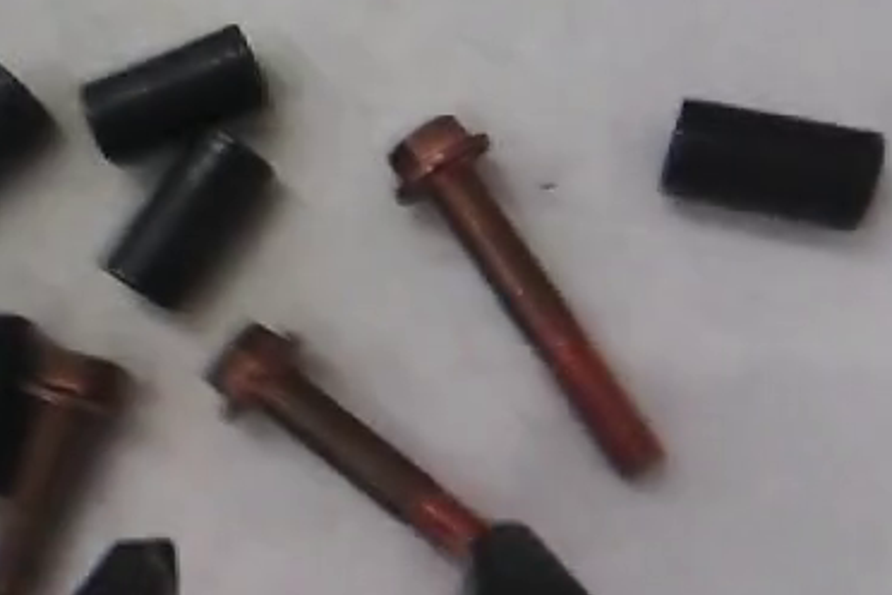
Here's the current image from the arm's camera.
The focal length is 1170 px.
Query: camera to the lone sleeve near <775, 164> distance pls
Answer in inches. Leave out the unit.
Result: 7.6
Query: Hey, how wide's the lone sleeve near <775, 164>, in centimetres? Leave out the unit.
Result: 1.7
